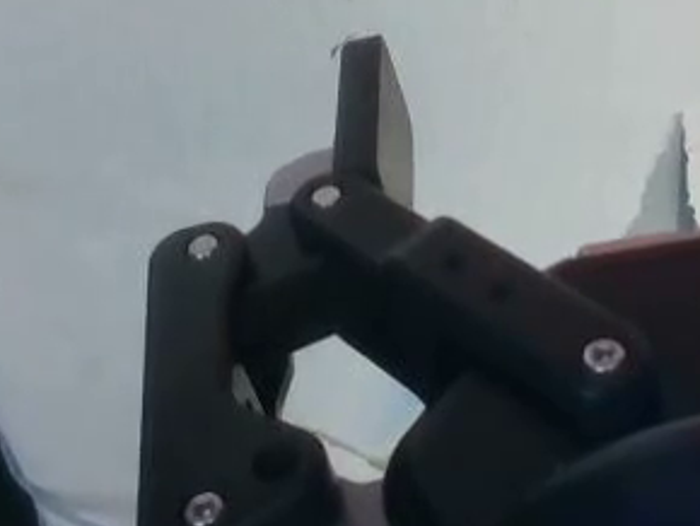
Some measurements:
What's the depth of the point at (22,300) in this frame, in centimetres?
about 76.5 centimetres
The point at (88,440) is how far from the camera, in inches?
about 33.6 inches
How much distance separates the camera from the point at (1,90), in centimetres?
about 66.0 centimetres
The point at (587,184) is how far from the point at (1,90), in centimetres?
about 26.7 centimetres
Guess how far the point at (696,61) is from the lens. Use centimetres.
about 62.3 centimetres
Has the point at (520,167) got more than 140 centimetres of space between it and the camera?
no
